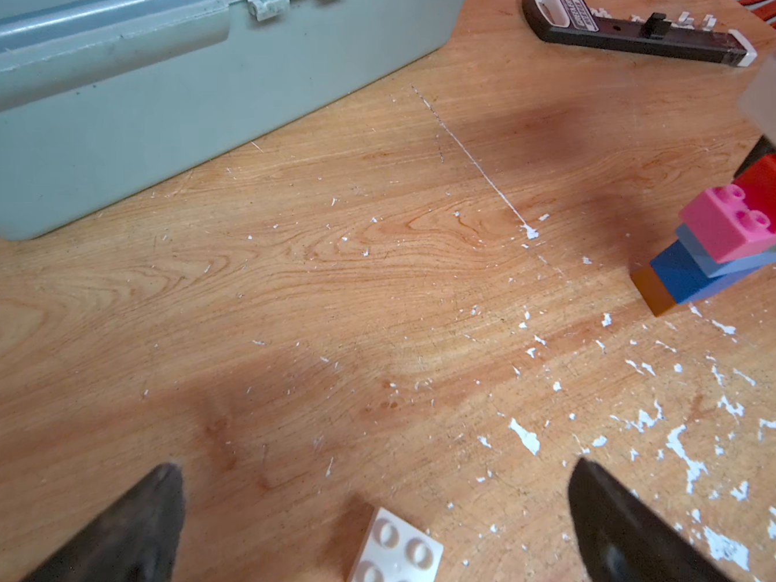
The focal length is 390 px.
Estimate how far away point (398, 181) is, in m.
0.307
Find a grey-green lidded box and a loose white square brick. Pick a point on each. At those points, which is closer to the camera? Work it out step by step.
Grey-green lidded box: at (111, 75), depth ≈ 19.3 cm
Loose white square brick: at (396, 564), depth ≈ 16.6 cm
Compare the depths: 16.6 < 19.3
Closer: loose white square brick
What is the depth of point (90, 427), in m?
0.196
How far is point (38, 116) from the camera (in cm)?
18.6
